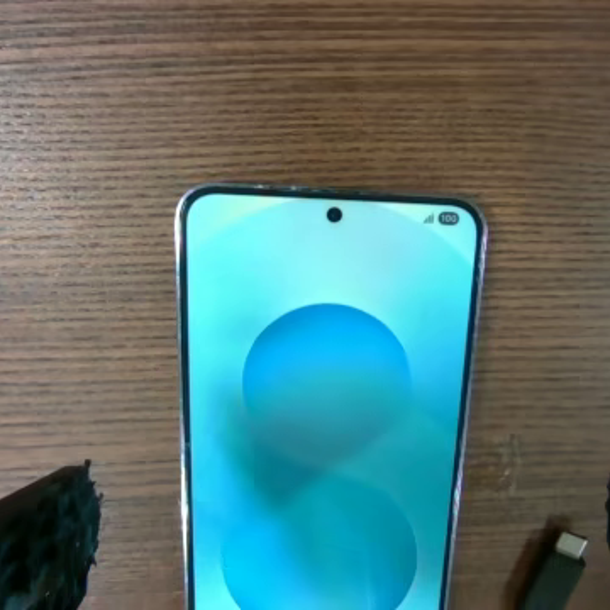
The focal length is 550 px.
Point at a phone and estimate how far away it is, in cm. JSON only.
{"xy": [331, 278], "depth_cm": 12.7}
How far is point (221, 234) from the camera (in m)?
0.12
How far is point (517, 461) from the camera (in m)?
0.15
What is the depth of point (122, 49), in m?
0.12
